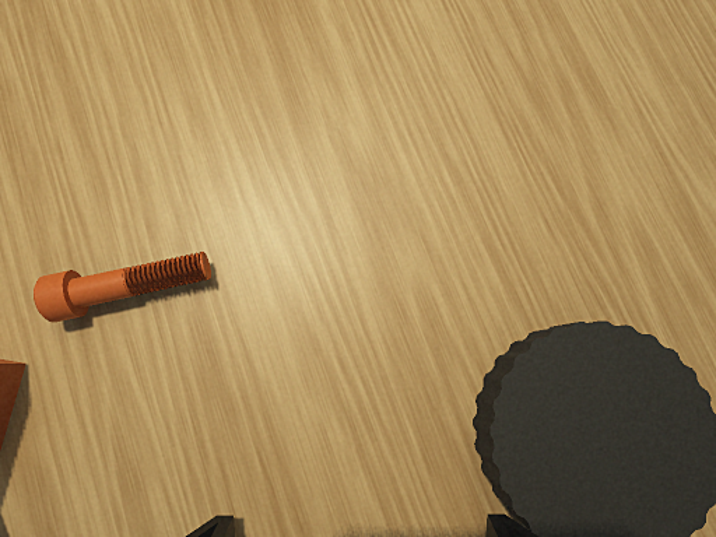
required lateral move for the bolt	Left.
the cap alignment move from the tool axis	56 millimetres to the right / 25 millimetres up.
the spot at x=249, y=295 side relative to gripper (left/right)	Left.
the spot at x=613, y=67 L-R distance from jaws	79 millimetres to the right.
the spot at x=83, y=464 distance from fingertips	72 millimetres.
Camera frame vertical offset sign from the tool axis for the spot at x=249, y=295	Up.
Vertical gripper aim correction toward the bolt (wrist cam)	Up.
